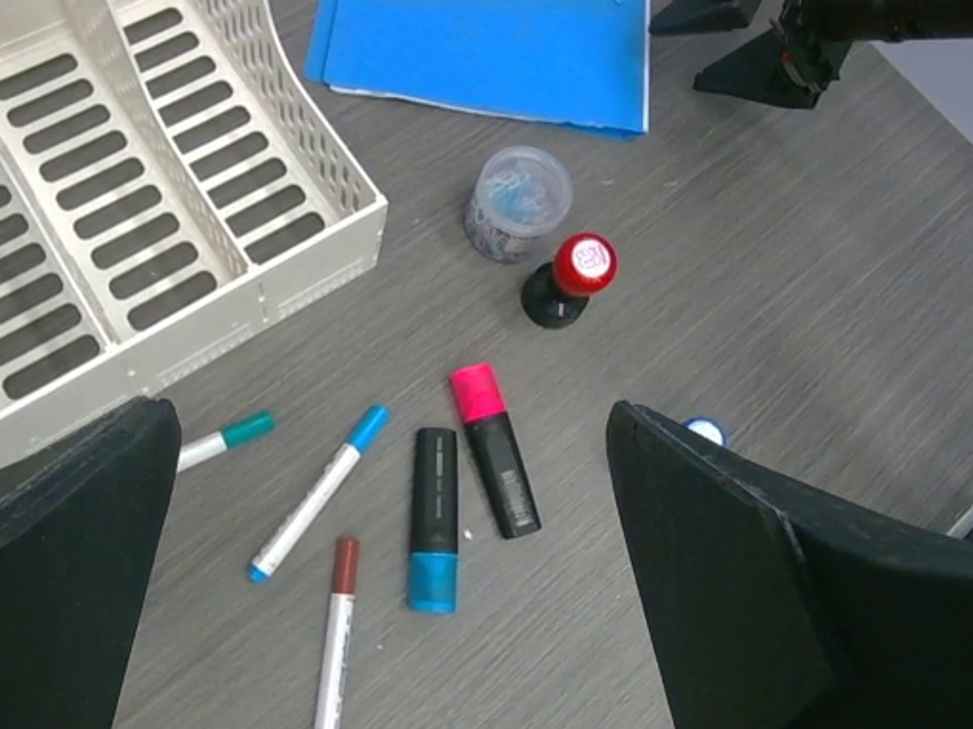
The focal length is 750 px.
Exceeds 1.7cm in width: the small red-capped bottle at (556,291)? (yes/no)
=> Yes.
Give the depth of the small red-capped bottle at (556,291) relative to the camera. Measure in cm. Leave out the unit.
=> 47
